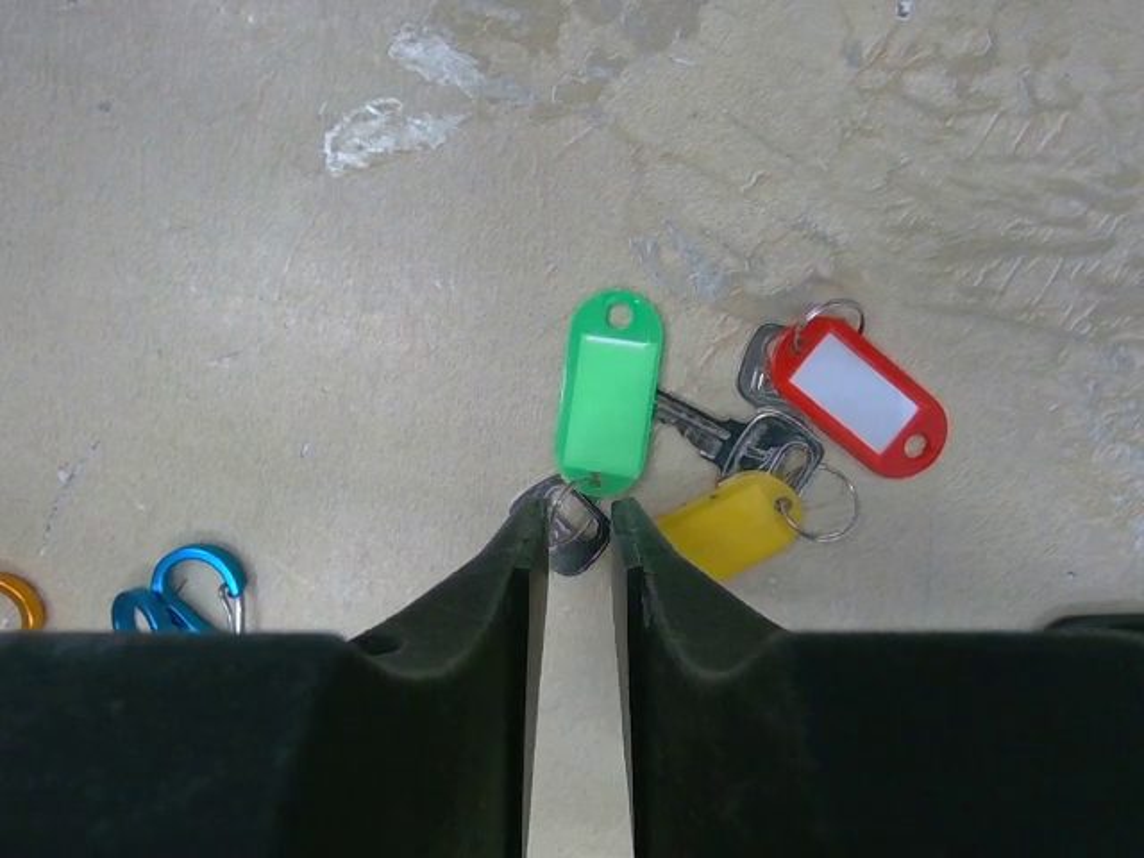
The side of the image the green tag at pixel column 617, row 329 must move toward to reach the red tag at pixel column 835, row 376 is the right.
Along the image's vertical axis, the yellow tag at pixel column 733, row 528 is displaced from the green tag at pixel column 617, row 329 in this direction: down.
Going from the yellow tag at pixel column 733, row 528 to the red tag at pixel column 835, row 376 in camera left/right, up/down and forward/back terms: 2.2 cm right, 3.6 cm up and 0.6 cm back.
